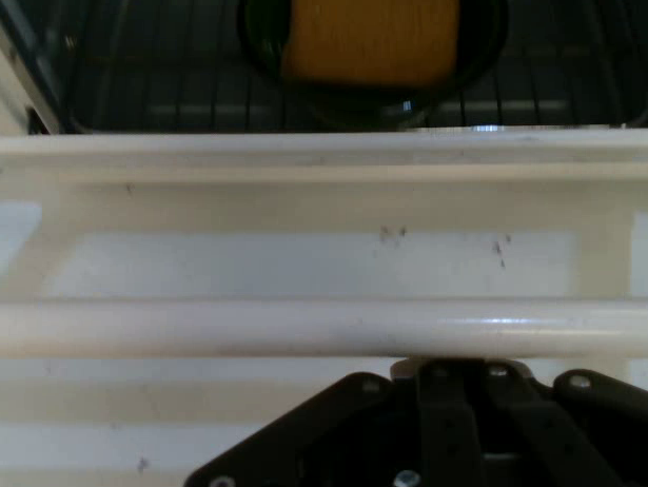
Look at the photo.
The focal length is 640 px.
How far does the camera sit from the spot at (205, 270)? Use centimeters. 41.3 centimeters
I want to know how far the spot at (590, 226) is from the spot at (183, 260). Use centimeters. 26.6 centimeters
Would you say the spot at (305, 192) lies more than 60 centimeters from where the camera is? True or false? false
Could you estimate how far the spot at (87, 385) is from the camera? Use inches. 15.2 inches
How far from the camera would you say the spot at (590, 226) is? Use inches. 16.4 inches
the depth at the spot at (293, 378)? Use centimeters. 38.0 centimeters
